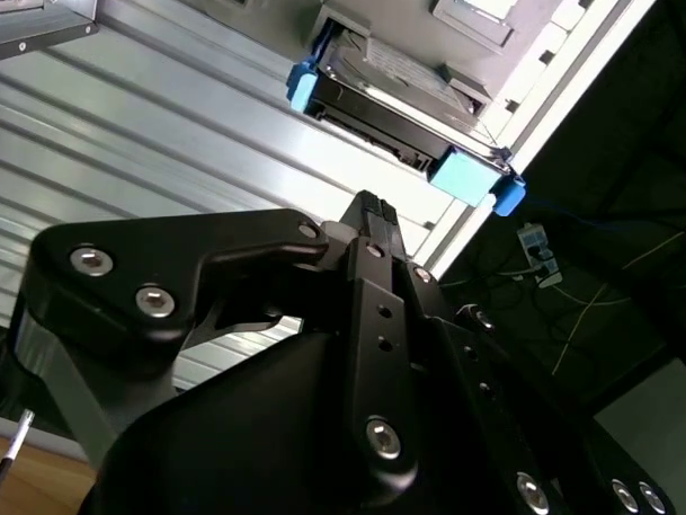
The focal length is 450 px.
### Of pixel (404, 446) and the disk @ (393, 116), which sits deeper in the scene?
The disk @ (393, 116).

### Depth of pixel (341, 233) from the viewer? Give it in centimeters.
13.6 cm.

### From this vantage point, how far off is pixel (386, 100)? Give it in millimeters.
201 mm.

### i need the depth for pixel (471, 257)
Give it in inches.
55.7 in.

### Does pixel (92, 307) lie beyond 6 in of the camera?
No.

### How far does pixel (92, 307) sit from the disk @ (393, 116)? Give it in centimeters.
15.6 cm.

